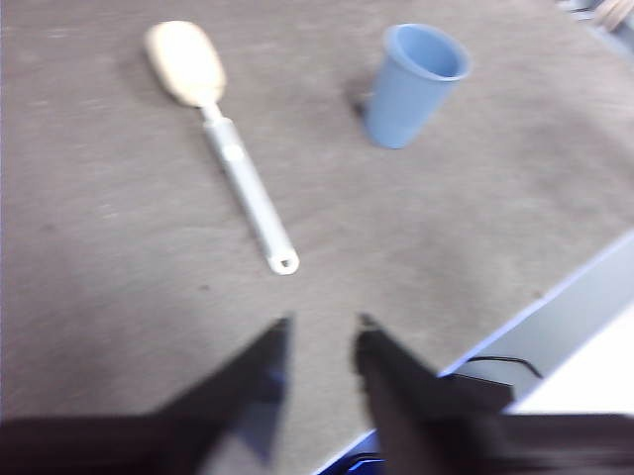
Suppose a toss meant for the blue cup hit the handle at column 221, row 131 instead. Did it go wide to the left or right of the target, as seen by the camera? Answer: left
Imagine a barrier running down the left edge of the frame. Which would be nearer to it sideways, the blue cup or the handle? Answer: the handle
